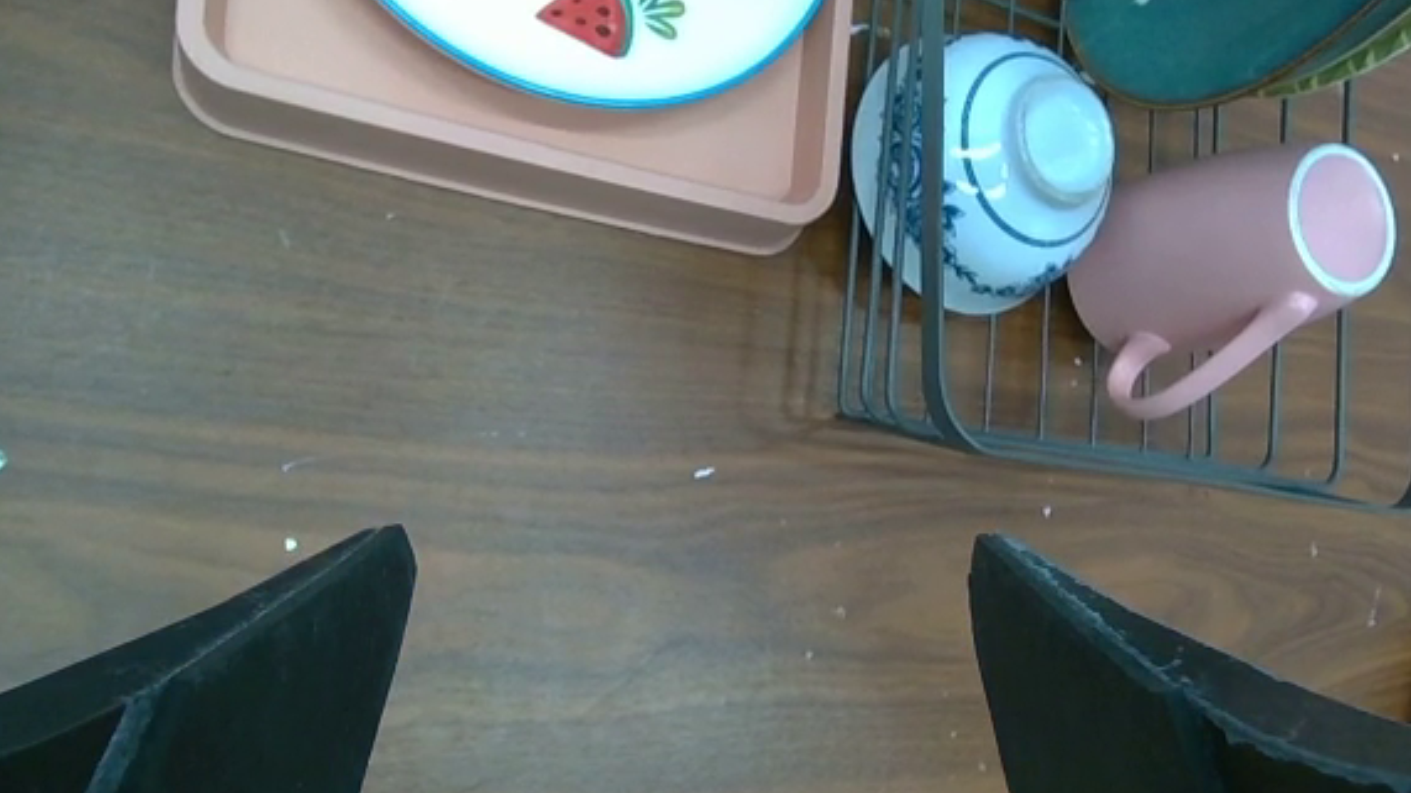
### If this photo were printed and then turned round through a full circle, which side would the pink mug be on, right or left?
right

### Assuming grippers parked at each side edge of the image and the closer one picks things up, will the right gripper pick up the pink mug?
yes

